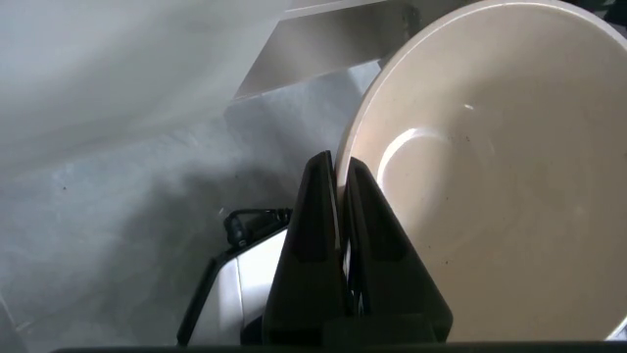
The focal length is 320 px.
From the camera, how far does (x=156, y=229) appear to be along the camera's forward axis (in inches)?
23.87

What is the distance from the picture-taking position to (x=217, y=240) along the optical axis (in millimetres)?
657

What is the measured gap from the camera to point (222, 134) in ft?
2.191

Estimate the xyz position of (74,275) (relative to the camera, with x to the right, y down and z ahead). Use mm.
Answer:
(-411, 162, 546)

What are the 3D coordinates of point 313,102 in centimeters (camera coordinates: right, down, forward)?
(0.0, -18.8, 76.3)

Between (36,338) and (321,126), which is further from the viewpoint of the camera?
(321,126)

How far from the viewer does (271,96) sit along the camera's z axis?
0.721 metres

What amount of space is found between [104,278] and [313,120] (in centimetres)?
53.1

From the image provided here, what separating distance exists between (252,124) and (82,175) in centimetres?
32.6

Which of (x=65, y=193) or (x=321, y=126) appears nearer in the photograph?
(x=65, y=193)

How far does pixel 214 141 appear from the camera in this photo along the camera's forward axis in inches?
25.95

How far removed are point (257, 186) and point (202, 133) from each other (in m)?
0.158

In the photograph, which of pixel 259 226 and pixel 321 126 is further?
pixel 321 126

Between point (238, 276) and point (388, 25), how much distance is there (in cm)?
56.8

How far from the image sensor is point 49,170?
0.530 m

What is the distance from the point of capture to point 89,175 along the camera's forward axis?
55.6cm

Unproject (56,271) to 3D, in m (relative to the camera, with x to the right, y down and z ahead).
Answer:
(-0.434, 0.152, 0.534)

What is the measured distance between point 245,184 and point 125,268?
27.1 cm

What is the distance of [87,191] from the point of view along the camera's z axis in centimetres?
55.4

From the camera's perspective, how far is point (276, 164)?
0.719 metres

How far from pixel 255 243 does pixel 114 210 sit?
297 mm
